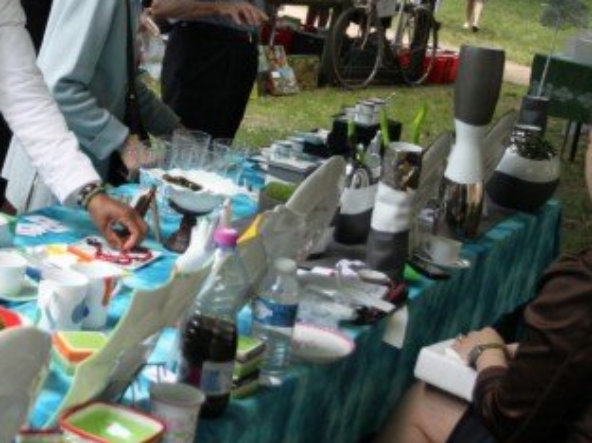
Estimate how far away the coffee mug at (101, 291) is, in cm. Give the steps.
Edge pixels: (98, 260), (98, 330)
True size ≈ 12.0 cm
Size in pixels = 330 - 260 = 70 px
Focal length ≈ 1200 px
Distance from the camera = focal length * true size / size in pixels = 1200 * 12.0 / 70 = 205.7 cm
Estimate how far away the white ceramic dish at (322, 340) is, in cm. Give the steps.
Edge pixels: (292, 337), (354, 349)
True size ≈ 11.9 cm
Size in pixels = sqrt((354 - 292)^2 + (349 - 337)^2) = 63 px
Distance from the camera = focal length * true size / size in pixels = 1200 * 11.9 / 63 = 226.7 cm
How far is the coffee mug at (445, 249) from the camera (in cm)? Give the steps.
Edge pixels: (427, 251), (461, 251)
True size ≈ 8.5 cm
Size in pixels = 461 - 427 = 34 px
Distance from the camera = focal length * true size / size in pixels = 1200 * 8.5 / 34 = 300.0 cm
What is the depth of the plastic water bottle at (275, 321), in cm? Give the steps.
Edge pixels: (283, 258), (267, 386)
True size ≈ 23.0 cm
Size in pixels = sqrt((283 - 267)^2 + (386 - 258)^2) = 129 px
Distance from the camera = focal length * true size / size in pixels = 1200 * 23.0 / 129 = 214.0 cm
